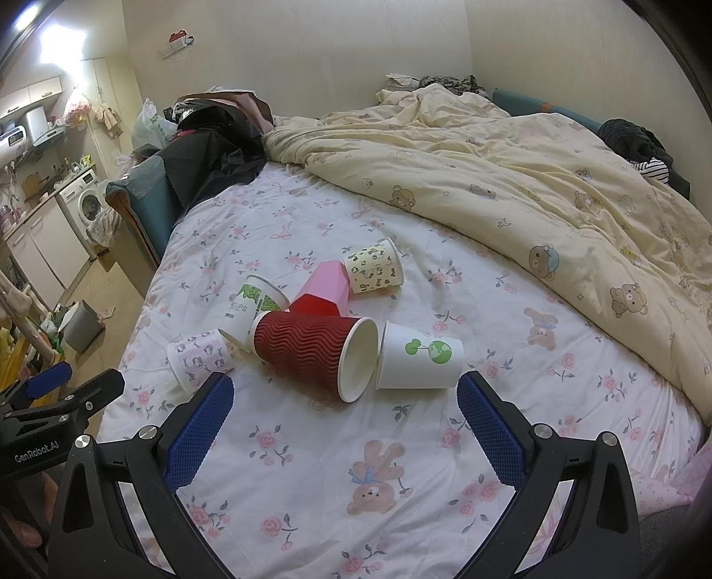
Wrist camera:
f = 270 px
So how far is the pink cup seen at (322,290) from the yellow quilt seen at (534,200)?
~442 mm
Which object, the bed seen at (400,445) or the yellow quilt seen at (534,200), has more distance to the camera?
The yellow quilt
Which of the pink-print cup seen at (198,358) and the green-leaf cup seen at (253,307) is at the front, depth-wise?
The pink-print cup
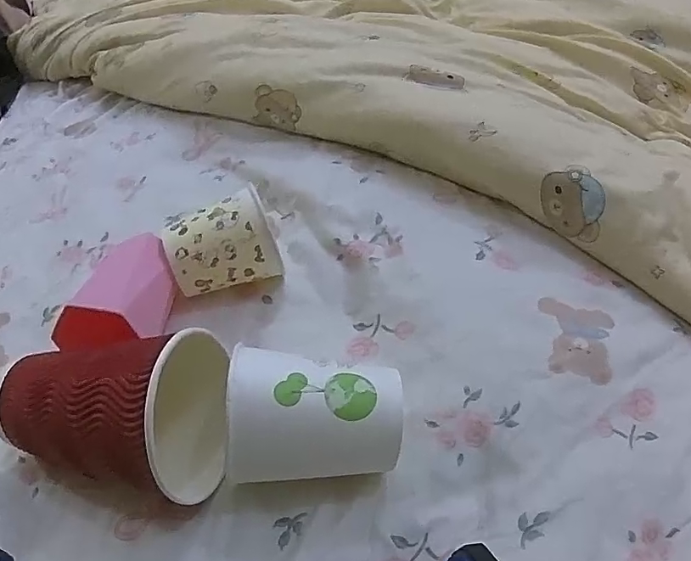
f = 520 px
So how far is pixel (615,187) from pixel (587,544)?
~235 mm
Which object, pixel (254,345) or pixel (229,188), has more distance to the camera?
Pixel (229,188)
Which of pixel (192,316) and pixel (638,350) is at the front, depth-wise?
Pixel (638,350)
